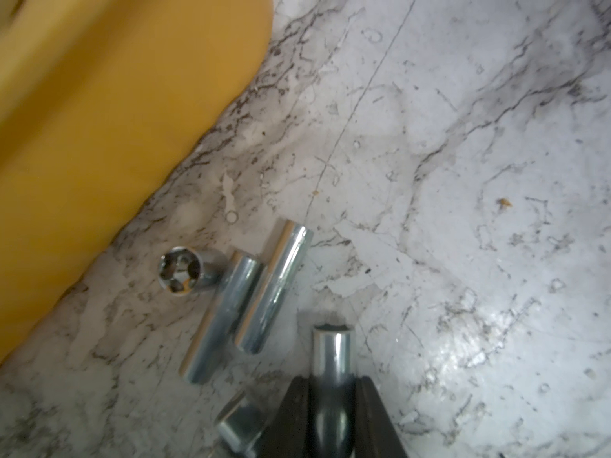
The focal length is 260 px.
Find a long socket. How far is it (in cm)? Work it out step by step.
Location: (275, 281)
Opposite edges: (258, 281), (285, 294)
Size in pixels = sqrt((285 - 258)^2 + (294 - 281)^2) = 30 px
True size ≈ 1.0 cm
Depth = focal length * true size / size in pixels = 260 * 1.0 / 30 = 8.7 cm
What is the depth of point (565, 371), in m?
0.092
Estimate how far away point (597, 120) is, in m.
0.097
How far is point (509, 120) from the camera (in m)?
0.098
